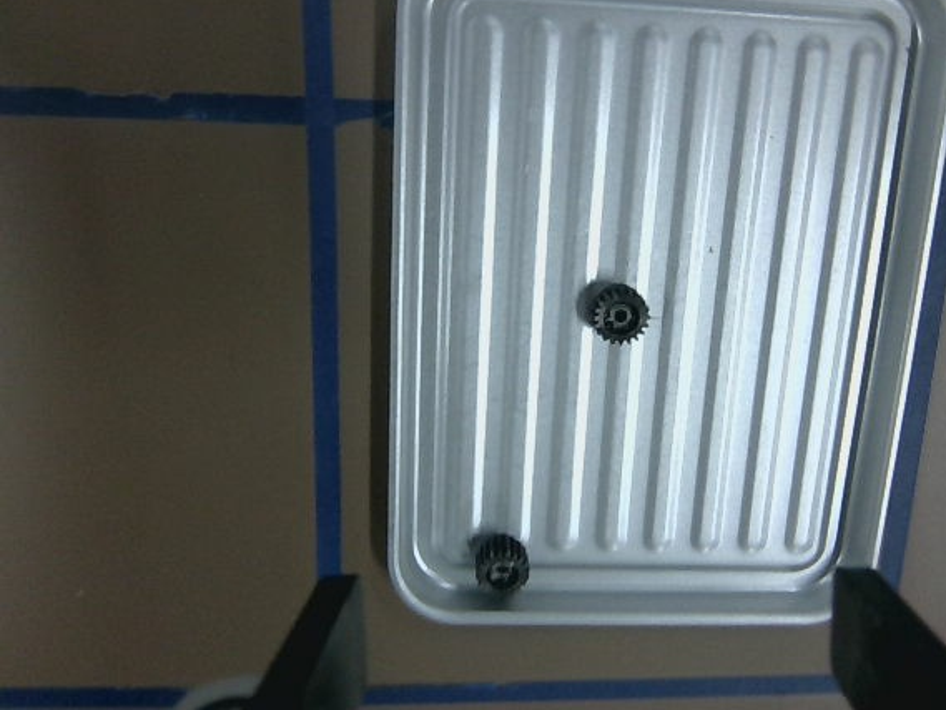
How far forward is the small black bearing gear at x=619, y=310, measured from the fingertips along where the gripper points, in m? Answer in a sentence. The fingertips would come level with the small black bearing gear at x=619, y=310 after a forward move of 0.138 m.
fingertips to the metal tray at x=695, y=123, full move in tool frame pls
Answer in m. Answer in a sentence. It's 0.047 m to the right, 0.112 m up and 0.140 m forward.
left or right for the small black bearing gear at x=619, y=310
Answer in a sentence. From the hand's current position, the small black bearing gear at x=619, y=310 is to the right.
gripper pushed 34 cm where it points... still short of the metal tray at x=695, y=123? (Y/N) N
